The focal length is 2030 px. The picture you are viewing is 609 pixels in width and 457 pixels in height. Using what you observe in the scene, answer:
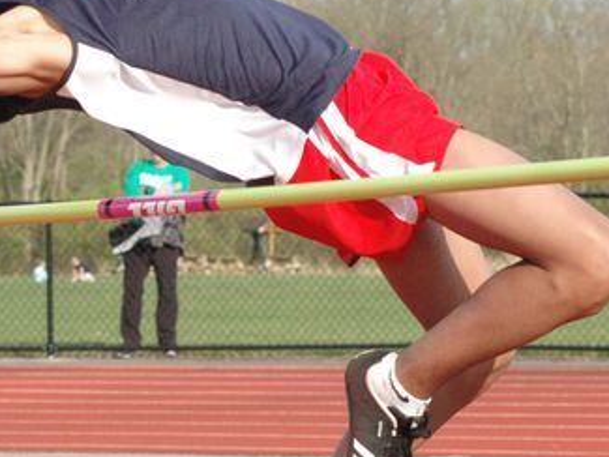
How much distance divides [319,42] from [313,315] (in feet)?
69.7

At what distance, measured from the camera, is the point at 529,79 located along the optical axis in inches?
2159

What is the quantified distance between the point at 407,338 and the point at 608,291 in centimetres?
1634

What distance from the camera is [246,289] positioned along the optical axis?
3162 centimetres

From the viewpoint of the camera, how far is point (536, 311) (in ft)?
14.5

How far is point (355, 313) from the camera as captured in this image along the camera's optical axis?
26.0 meters

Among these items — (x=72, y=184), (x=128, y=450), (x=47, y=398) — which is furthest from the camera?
(x=72, y=184)

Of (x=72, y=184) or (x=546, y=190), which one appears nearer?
(x=546, y=190)

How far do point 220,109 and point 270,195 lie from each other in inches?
14.8

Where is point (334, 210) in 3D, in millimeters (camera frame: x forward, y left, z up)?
(4535, -66, 40)

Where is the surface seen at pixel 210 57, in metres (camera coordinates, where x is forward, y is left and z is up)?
(4.35, 0.20, 0.37)

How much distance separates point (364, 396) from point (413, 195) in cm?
58

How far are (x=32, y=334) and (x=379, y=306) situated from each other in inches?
267

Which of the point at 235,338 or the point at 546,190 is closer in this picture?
the point at 546,190

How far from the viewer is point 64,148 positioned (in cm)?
5098

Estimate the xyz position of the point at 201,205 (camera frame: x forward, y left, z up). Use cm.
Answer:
(452, 23, 5)

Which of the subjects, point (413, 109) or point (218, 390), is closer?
point (413, 109)

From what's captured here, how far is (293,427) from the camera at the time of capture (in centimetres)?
1330

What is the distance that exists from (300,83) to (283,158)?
17cm

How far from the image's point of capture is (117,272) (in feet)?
121

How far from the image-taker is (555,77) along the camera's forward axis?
179 feet

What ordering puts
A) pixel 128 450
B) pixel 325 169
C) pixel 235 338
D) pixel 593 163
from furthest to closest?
1. pixel 235 338
2. pixel 128 450
3. pixel 325 169
4. pixel 593 163

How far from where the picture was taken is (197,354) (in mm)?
18570
